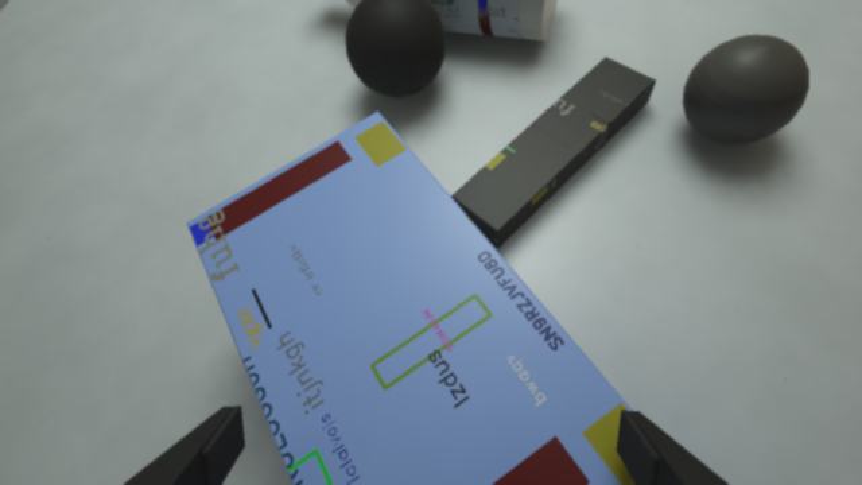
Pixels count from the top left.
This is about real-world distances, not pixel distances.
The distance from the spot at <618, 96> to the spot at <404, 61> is 13.1 centimeters.
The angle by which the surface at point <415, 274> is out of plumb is 90°.
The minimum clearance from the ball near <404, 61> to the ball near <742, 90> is 14.5 centimeters.
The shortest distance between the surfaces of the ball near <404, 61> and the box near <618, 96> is 7.3 centimeters.
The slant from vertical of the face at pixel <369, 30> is 52°.
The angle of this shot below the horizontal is 60°.
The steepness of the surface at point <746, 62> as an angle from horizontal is 24°.
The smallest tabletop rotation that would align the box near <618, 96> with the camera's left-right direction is 44°.
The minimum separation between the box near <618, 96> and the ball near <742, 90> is 1.7 centimeters.
